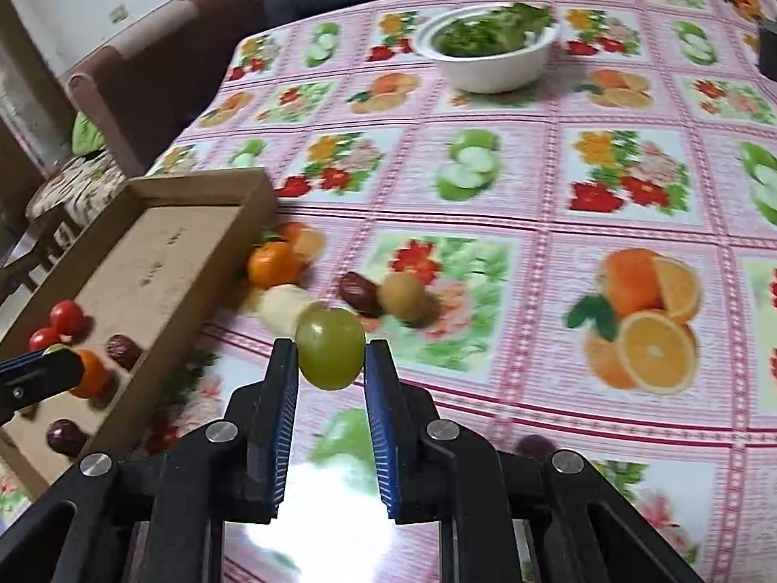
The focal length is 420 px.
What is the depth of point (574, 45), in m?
0.36
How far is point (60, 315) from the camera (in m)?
0.30
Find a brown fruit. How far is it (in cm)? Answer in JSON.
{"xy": [355, 290], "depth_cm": 23.7}
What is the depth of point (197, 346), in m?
0.27
